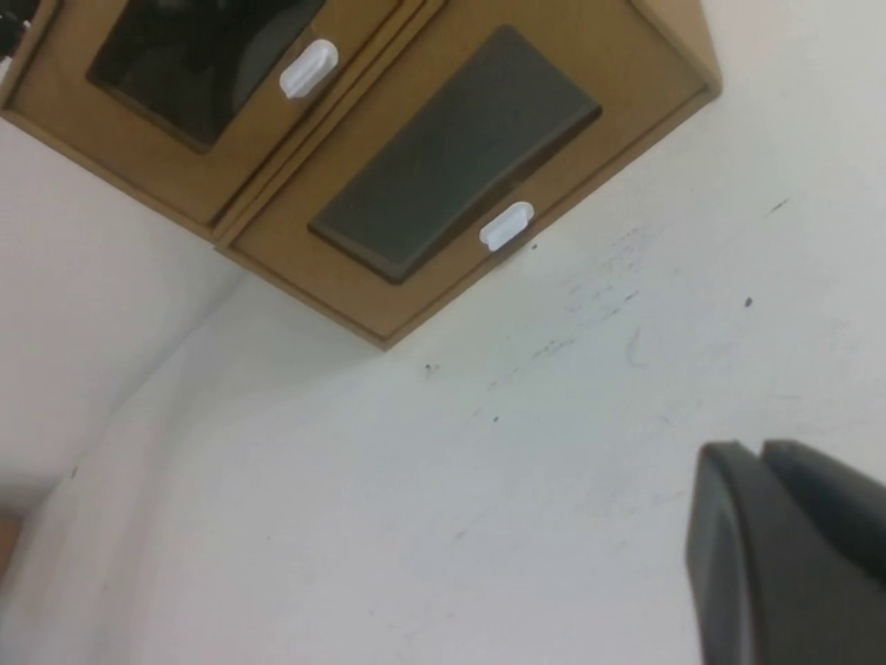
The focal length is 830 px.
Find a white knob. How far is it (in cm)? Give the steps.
Pixel: (319, 61)
Endpoints: (285, 93), (334, 44)
Size in pixels = √((334 − 285)² + (93 − 44)²) = 69 px
Physical size ≈ 3.8 cm
Distance from the camera = focal length × physical size / size in pixels = 830 × 3.8 / 69 = 45.7 cm
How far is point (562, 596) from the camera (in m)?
0.350
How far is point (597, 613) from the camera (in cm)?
33.1
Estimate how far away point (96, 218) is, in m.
0.947
